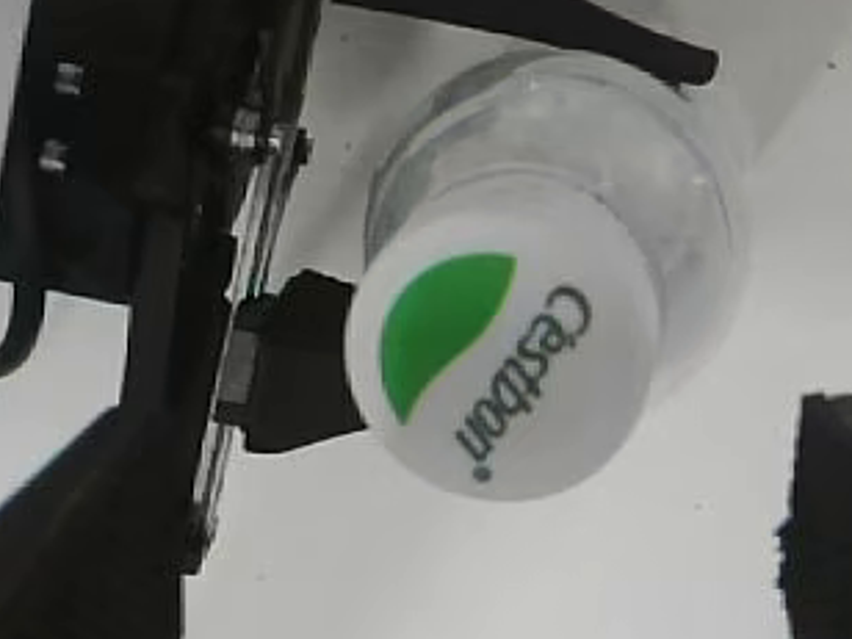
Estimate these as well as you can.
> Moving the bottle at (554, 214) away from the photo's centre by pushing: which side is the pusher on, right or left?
left
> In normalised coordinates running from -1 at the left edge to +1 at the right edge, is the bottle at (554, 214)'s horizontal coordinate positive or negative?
positive
